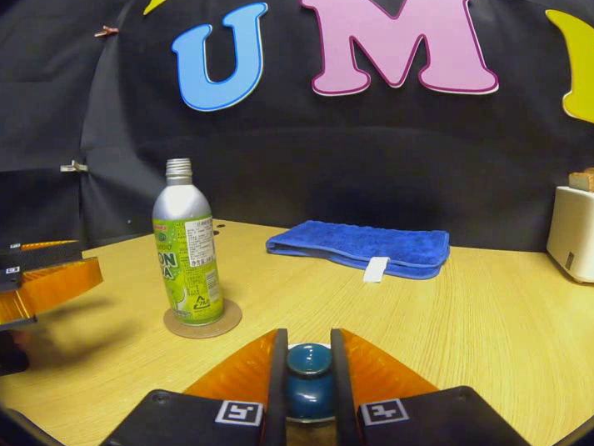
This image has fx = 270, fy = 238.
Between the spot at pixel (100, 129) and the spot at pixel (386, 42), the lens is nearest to the spot at pixel (386, 42).
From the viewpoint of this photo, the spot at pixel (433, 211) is 20.4 inches away.
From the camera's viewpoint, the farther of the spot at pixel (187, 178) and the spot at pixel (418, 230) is the spot at pixel (418, 230).
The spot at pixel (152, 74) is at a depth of 27.4 inches.
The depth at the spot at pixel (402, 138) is 19.1 inches.
